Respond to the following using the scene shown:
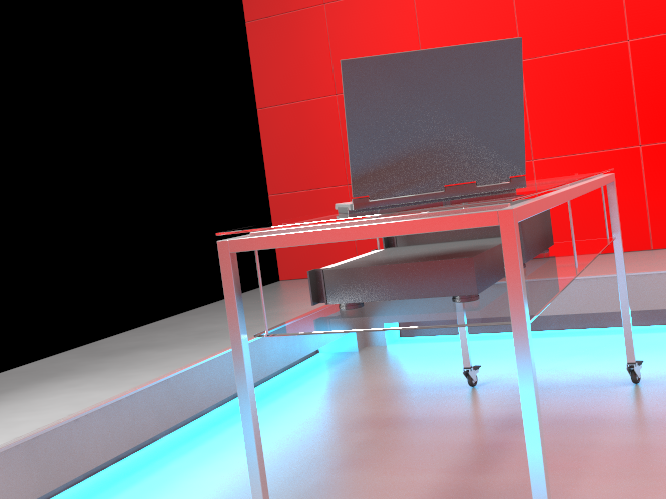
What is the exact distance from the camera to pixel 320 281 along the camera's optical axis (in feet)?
6.45

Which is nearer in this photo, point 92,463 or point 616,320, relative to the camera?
point 92,463

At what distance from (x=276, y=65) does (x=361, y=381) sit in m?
2.26

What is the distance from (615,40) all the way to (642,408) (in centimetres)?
227

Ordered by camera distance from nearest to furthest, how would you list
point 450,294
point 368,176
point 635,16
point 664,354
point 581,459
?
1. point 368,176
2. point 450,294
3. point 581,459
4. point 664,354
5. point 635,16

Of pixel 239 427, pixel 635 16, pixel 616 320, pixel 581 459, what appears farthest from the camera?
pixel 635 16

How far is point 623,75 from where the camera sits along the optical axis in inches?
170

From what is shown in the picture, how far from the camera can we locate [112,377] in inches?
107

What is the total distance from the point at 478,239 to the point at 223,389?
1.12 m

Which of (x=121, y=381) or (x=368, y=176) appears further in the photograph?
(x=121, y=381)

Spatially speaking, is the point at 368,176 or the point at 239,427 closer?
the point at 368,176

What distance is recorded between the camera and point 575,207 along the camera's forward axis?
4.48m

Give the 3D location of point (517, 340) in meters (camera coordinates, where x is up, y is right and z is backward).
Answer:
(-0.15, 0.30, -1.46)

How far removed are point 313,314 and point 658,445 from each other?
993 millimetres

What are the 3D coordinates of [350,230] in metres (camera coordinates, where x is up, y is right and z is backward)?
(0.03, 0.03, -1.55)

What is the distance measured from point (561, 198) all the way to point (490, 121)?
0.94 feet

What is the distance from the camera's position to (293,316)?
360cm

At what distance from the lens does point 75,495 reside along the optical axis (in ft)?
7.89

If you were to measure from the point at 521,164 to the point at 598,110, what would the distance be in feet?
9.35

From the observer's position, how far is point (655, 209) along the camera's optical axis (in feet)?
14.2

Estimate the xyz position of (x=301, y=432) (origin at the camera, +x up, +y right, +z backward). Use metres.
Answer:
(-0.57, -0.10, -2.79)

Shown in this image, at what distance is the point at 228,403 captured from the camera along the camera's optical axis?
3.30 m

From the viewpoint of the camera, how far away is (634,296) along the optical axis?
3648mm
